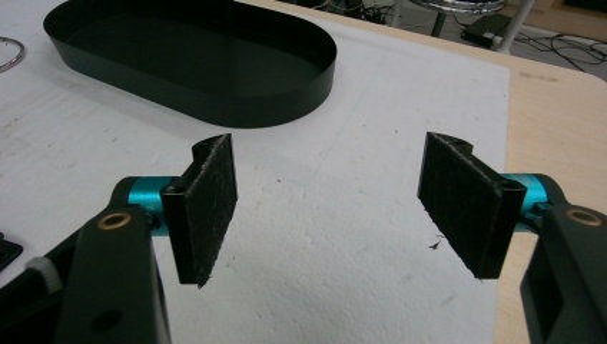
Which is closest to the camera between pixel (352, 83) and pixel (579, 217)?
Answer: Pixel (579, 217).
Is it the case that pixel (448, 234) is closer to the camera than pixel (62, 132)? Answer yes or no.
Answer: Yes.
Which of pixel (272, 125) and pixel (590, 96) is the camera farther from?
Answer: Pixel (590, 96).
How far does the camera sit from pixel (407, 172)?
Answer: 22.0 cm.
